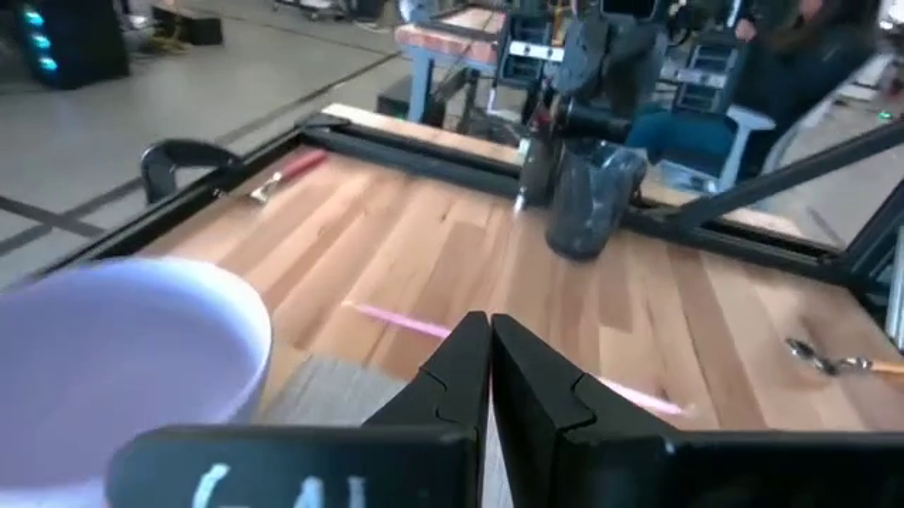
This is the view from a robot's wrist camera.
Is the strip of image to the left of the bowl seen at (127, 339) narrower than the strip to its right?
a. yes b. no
a.
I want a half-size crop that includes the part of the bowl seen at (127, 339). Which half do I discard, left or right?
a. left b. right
b.
